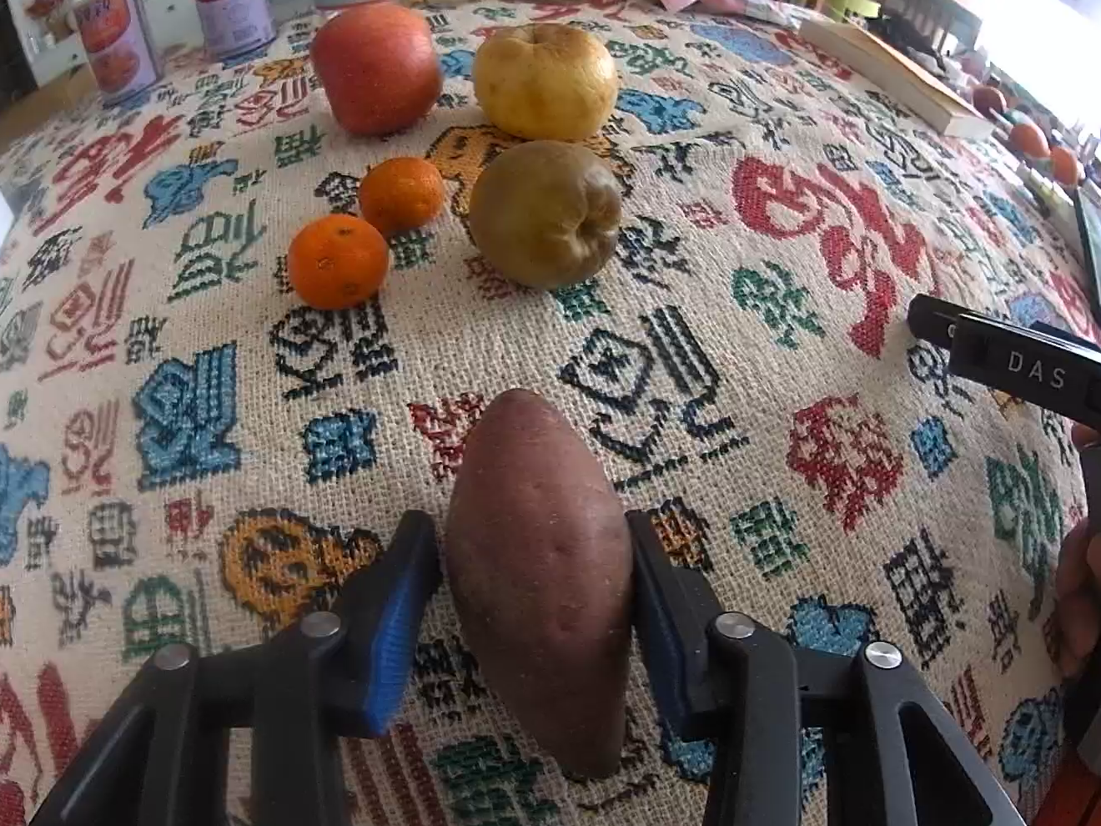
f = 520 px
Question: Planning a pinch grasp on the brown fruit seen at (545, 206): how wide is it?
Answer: 47 mm

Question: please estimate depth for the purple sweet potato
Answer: 93 mm

